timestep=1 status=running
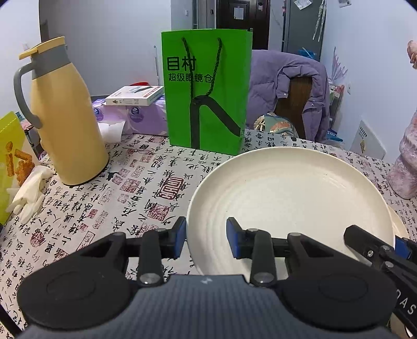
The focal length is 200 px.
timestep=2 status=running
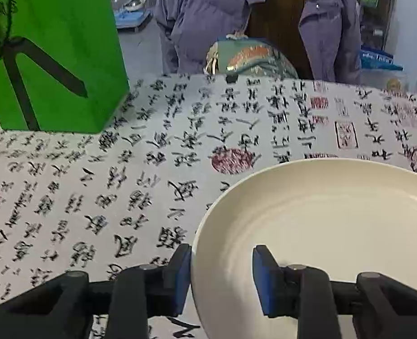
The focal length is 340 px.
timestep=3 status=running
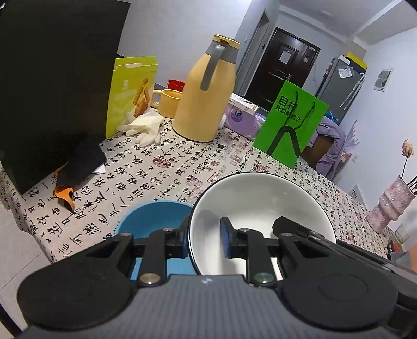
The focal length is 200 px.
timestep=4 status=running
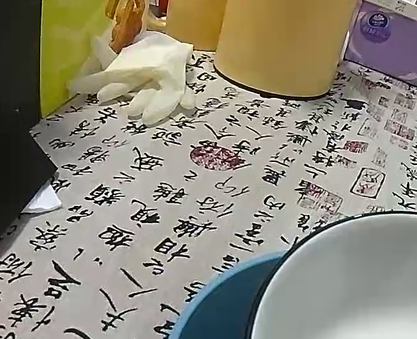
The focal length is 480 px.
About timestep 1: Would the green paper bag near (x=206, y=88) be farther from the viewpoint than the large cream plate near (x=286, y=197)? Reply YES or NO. YES
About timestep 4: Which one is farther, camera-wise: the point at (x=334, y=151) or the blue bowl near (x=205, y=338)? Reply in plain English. That's the point at (x=334, y=151).
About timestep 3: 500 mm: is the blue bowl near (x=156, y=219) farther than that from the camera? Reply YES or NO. NO
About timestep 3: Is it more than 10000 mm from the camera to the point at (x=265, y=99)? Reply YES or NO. NO
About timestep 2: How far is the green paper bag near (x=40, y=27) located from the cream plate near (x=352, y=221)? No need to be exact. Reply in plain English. It's about 341 mm.
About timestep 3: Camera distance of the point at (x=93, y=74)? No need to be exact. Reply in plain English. Maybe 289 mm.
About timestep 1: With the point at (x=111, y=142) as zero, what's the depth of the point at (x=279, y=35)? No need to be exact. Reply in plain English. By about 2835 mm.
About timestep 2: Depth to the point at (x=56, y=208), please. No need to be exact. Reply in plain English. Around 313 mm.
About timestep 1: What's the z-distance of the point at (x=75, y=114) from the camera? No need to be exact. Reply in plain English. About 301 mm.
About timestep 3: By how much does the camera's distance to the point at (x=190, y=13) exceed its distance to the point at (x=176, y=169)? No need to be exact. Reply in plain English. About 1822 mm further away.
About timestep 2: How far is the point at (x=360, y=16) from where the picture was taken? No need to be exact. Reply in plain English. The point at (x=360, y=16) sits about 1574 mm away.
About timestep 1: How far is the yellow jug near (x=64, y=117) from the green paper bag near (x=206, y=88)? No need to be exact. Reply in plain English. roughly 286 mm
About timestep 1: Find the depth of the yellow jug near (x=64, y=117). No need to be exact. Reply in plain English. Depth: 284 mm.
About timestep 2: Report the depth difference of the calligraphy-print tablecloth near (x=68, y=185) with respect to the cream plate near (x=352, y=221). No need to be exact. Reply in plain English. 142 mm.
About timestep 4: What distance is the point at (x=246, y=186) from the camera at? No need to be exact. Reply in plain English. Depth: 371 mm.
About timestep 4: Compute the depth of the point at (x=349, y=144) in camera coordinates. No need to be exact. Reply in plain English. It's 459 mm away.
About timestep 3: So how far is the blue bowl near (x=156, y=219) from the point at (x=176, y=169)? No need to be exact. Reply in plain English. Estimated: 192 mm.
